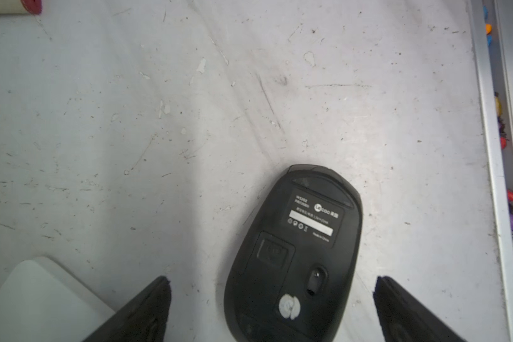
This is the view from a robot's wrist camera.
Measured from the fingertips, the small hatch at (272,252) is 2 cm away.
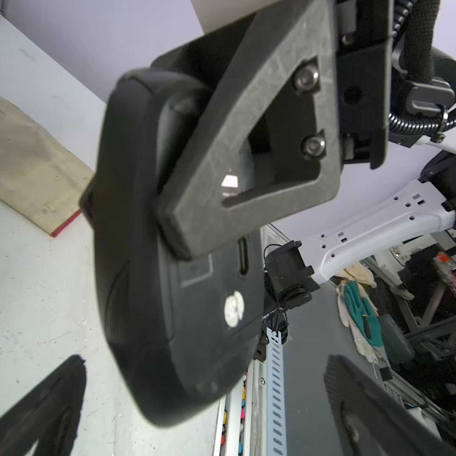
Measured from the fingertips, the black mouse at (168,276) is 5 cm away.
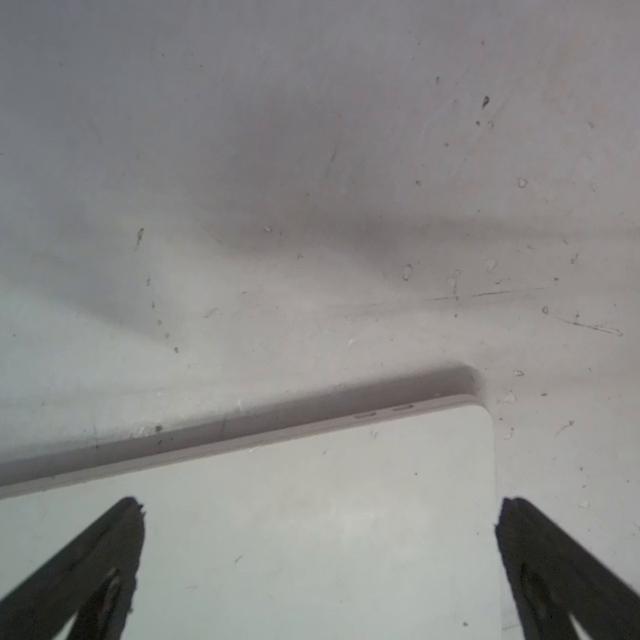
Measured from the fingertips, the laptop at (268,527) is 6 cm away.
